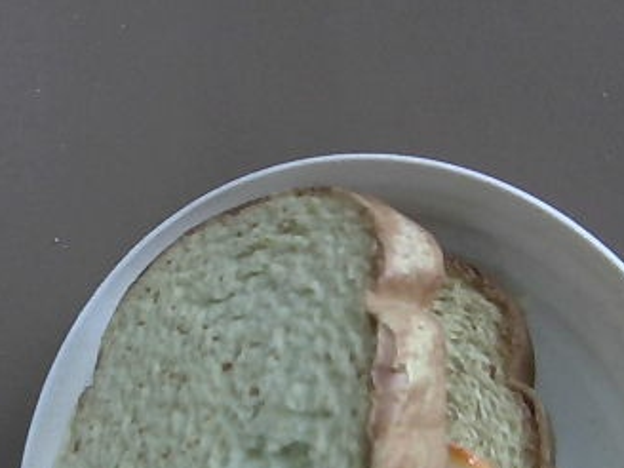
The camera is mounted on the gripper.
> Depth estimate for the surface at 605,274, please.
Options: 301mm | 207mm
207mm
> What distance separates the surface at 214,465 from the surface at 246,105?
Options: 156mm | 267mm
156mm
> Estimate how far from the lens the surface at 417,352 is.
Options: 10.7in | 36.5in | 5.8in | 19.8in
5.8in
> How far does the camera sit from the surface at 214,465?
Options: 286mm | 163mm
163mm
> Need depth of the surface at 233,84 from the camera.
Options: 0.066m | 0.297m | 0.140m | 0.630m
0.297m
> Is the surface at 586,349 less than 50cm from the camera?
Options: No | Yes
Yes
